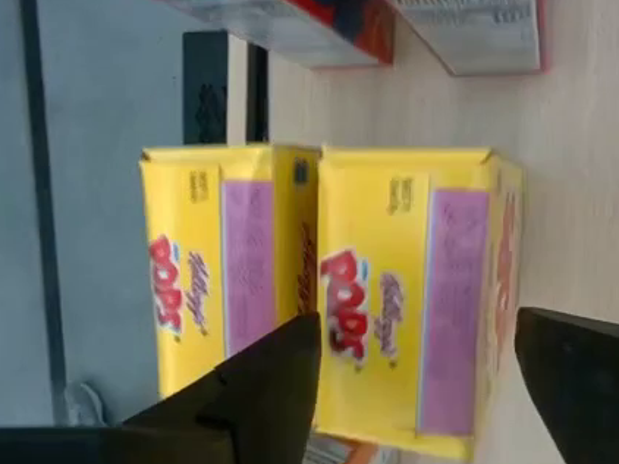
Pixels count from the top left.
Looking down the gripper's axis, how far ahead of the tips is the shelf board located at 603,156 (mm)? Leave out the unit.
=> 104
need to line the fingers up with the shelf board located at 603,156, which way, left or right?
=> right
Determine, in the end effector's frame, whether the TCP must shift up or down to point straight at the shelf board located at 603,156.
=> up
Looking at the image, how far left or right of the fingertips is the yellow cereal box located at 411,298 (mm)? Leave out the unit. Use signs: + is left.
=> 2
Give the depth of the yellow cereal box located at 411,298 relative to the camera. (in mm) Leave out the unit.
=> 101
